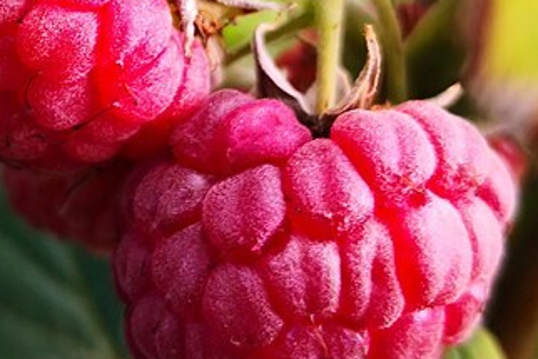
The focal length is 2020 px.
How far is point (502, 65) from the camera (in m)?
0.08
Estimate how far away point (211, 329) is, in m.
0.10
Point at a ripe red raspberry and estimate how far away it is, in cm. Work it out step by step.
Position in the image: (306, 264)
Endpoints: (136, 354), (503, 164)
Apparent size = √((503 - 136)² + (354 - 164)²) = 413 px
Physical size ≈ 2.1 cm
Depth = focal length × physical size / apparent size = 2020 × 2.1 / 413 = 10.3 cm
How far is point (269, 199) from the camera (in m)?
0.10
